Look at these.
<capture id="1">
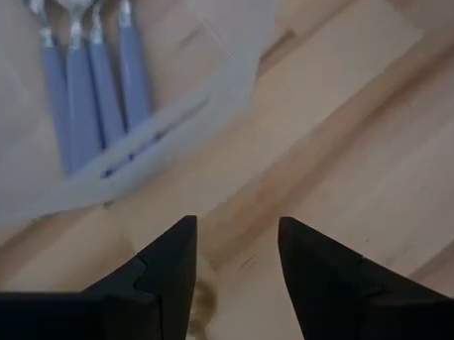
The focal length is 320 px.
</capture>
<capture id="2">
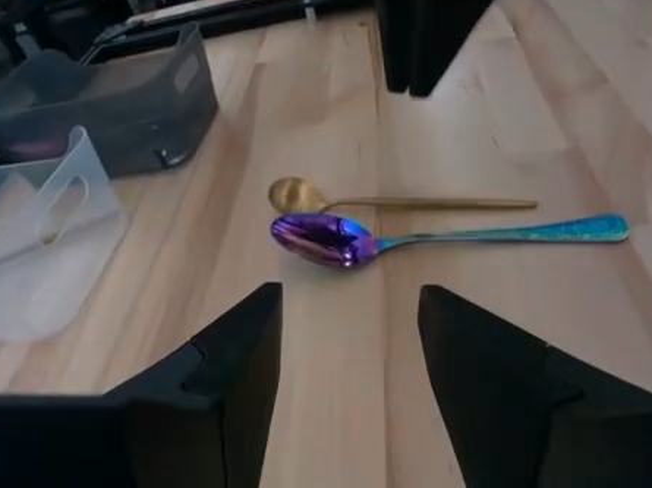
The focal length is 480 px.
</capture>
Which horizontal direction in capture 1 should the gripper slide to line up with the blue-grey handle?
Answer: left
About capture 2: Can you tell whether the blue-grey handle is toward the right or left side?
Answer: right
